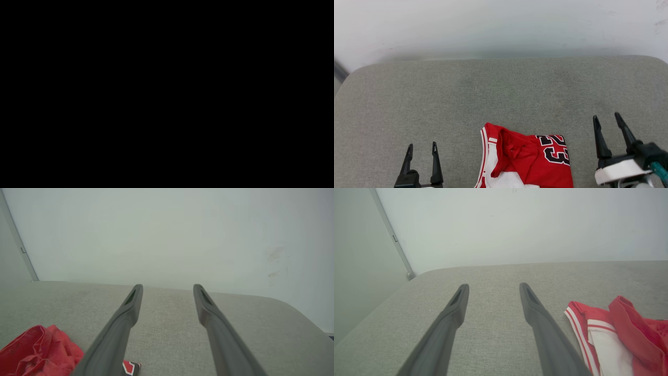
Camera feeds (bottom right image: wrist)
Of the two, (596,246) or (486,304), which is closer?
(486,304)

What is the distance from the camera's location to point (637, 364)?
0.475 ft

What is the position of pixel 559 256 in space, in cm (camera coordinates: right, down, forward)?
(30.4, -11.1, 65.9)

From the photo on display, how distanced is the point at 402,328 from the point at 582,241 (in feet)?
2.472

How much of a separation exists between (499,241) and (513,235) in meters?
0.079

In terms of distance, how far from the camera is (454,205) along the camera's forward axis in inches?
23.63

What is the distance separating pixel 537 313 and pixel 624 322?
0.540ft

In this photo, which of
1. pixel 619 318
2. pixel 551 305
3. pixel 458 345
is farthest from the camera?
pixel 551 305

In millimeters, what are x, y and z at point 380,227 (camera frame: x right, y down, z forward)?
(-612, -253, 614)

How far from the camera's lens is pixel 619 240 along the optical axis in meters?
0.592

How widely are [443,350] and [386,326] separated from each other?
311 millimetres

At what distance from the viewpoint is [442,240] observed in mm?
694

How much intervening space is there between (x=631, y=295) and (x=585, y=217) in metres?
0.434

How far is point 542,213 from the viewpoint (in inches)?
22.55

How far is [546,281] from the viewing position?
1.150ft

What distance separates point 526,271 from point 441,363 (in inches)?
15.01

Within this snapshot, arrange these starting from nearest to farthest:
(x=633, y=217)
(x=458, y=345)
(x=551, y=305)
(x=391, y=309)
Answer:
(x=458, y=345) → (x=551, y=305) → (x=391, y=309) → (x=633, y=217)

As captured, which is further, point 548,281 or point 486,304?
point 548,281

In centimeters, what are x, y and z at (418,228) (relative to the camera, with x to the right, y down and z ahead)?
(-44.3, -26.3, 67.3)

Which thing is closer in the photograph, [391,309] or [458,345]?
[458,345]

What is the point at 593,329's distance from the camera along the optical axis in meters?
0.189

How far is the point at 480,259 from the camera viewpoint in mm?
722

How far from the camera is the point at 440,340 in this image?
0.062 m
